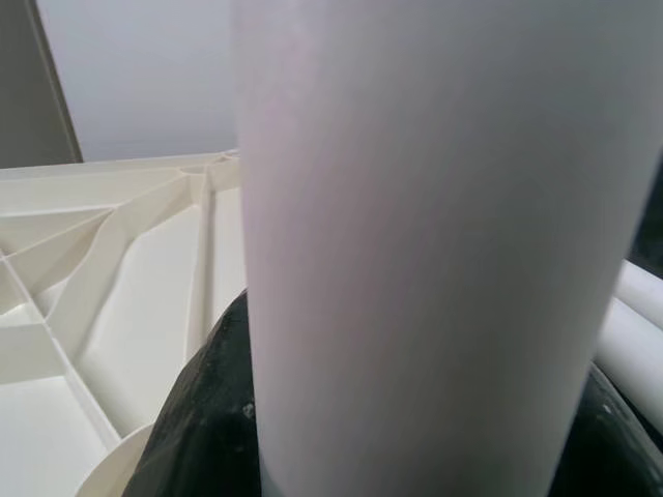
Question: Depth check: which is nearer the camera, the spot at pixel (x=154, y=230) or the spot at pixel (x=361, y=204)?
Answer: spot at pixel (x=361, y=204)

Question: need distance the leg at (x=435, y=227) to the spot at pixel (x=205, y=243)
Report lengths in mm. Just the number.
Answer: 305

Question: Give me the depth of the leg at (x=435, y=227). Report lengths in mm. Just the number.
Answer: 45

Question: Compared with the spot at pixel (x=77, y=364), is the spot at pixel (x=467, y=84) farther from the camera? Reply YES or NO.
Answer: NO

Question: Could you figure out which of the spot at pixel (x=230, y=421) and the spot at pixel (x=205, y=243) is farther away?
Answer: spot at pixel (x=205, y=243)

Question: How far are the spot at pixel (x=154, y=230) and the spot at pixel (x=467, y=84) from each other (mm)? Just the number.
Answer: 359

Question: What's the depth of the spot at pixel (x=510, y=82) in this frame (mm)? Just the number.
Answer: 41

